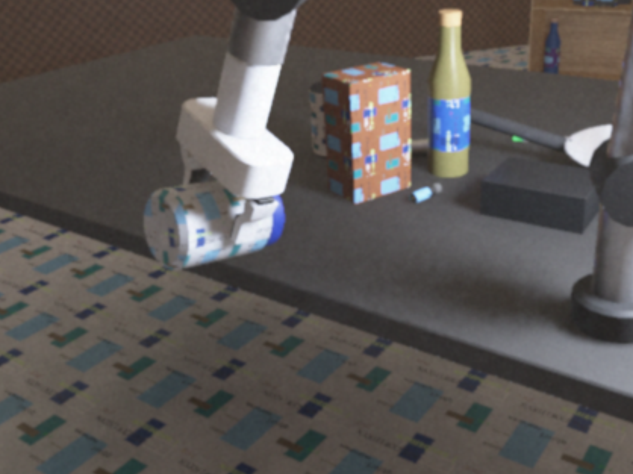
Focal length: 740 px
Find the depth of the jar at (202, 224). Report lengths in centimetres. A rough figure will do. Number only.
67
How far from the camera would you say the point at (0, 237) is? Report lengths in centimetres. A rough figure will do. Number only.
253
what depth is the point at (408, 408) at
Report lengths in centimetres. A rough figure will do. Number only.
159
I need to know which of the box at (539, 194) and the point at (253, 156) is farther from the camera.
box at (539, 194)
